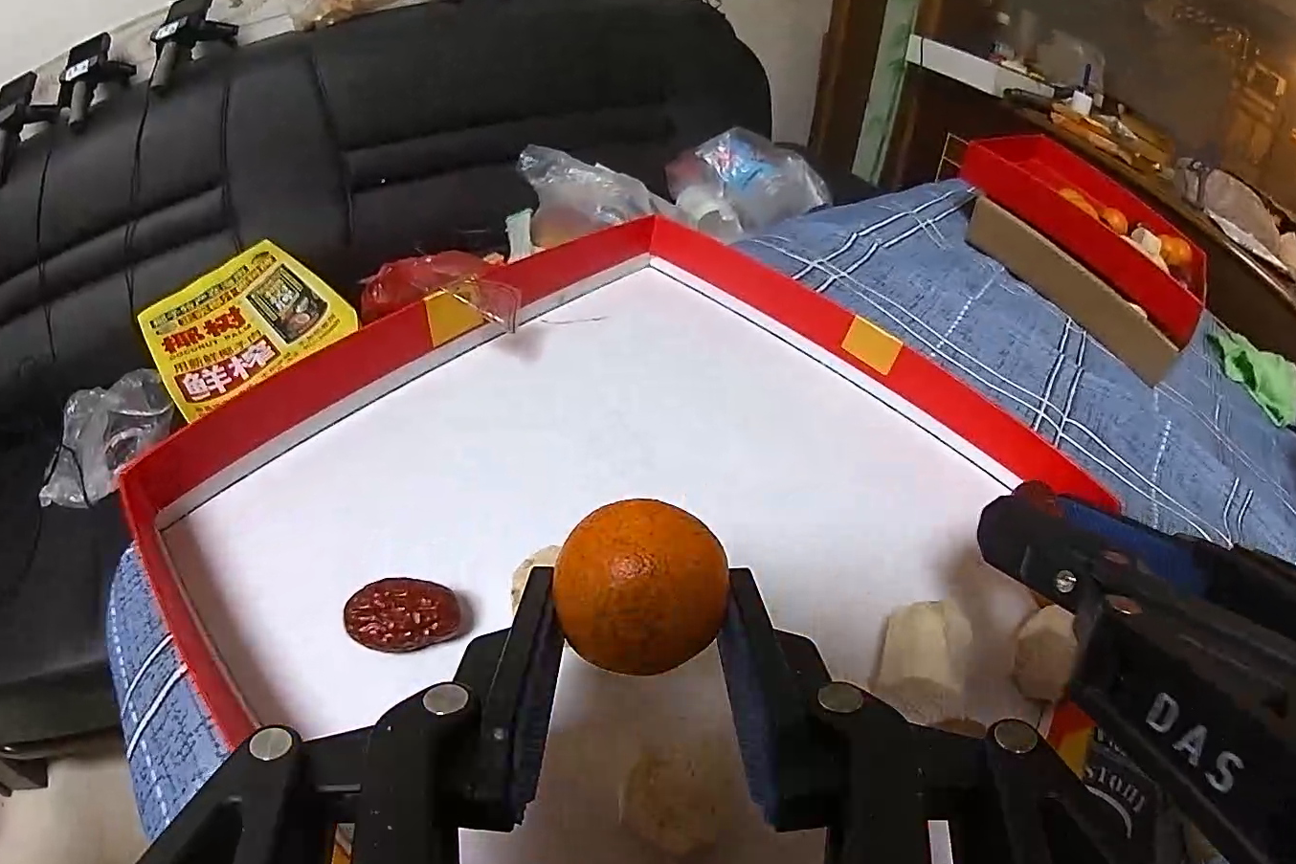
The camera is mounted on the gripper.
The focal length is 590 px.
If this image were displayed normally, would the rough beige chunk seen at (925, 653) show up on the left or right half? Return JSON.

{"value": "right"}

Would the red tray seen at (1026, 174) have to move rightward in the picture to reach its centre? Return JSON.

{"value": "no"}

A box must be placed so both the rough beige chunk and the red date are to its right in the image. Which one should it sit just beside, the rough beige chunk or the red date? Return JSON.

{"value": "the red date"}

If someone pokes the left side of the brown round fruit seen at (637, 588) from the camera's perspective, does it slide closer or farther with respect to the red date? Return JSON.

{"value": "farther"}

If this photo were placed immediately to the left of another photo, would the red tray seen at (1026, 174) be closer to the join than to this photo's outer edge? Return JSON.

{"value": "yes"}

